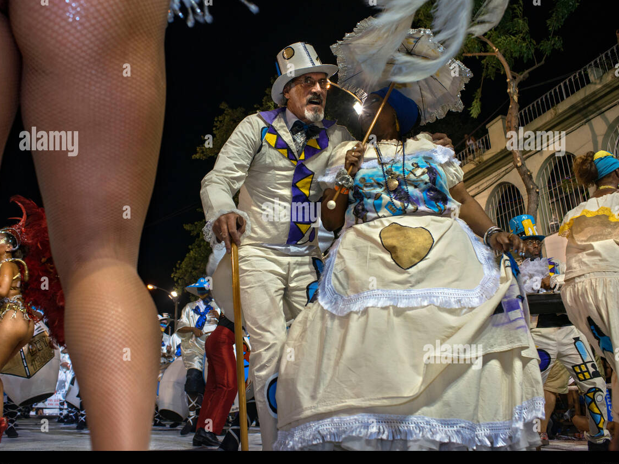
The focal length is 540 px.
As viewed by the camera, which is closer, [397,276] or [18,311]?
[397,276]

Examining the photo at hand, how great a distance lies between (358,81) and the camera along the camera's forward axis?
335cm

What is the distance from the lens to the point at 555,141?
49.4 feet

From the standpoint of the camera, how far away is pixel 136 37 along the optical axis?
1.00 metres

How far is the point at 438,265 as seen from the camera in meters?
2.49

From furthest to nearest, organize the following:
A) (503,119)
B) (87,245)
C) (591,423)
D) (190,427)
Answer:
1. (503,119)
2. (190,427)
3. (591,423)
4. (87,245)

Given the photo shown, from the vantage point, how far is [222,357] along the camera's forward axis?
16.0ft

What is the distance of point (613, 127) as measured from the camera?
13381 mm

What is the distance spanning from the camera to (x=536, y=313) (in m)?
4.93

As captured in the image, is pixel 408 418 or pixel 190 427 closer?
pixel 408 418

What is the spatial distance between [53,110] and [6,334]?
4296 mm

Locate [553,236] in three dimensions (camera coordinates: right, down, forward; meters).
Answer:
(6.16, 0.13, 13.98)

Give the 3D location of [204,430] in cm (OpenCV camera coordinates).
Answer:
(-92, 172, 469)

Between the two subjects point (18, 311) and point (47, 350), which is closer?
point (18, 311)

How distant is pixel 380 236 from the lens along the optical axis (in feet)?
8.49

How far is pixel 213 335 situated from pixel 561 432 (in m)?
4.11

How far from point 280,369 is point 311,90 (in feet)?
6.35

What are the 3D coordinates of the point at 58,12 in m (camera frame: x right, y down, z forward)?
(-0.44, -0.38, 0.94)

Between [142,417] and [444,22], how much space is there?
2.64m

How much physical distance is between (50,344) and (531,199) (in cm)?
878

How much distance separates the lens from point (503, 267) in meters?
2.59

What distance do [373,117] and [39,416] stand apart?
9.54m

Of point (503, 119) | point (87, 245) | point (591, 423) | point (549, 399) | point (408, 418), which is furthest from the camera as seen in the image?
point (503, 119)
